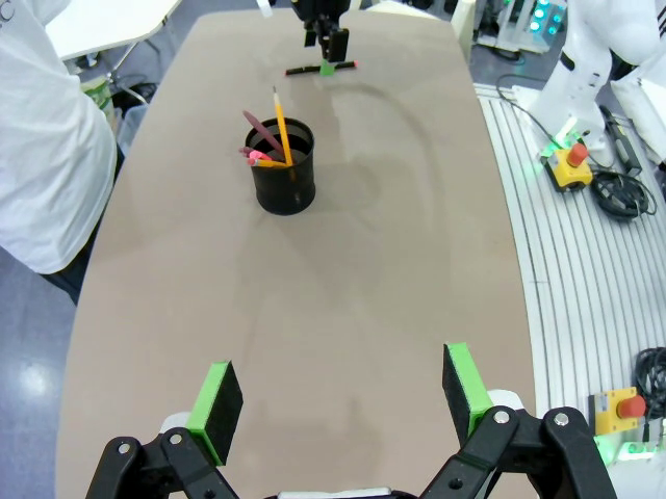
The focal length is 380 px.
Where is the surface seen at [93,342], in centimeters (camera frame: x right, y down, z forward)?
(-31.3, 11.0, 41.3)

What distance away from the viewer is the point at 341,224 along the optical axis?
1.631 feet

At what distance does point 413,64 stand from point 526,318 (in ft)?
1.671

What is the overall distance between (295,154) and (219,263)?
0.169 meters

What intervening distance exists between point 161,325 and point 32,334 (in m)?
1.491

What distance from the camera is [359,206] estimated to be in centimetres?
51.0

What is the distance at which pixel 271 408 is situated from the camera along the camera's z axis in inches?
15.50

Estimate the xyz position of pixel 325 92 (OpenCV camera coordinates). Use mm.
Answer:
(-16, -287, 611)

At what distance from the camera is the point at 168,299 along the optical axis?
1.454 feet

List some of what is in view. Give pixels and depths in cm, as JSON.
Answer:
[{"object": "red button", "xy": [571, 167], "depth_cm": 65.9}, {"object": "yellow-orange pencil", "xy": [282, 125], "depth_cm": 40.7}]

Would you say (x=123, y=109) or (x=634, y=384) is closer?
(x=634, y=384)

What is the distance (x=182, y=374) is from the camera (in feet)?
1.328

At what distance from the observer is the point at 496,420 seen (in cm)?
9.0

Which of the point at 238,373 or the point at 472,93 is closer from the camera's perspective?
the point at 238,373

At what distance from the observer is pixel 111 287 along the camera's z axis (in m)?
0.446

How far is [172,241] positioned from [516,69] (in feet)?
8.201

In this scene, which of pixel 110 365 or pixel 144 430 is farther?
pixel 110 365

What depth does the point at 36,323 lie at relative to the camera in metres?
1.334
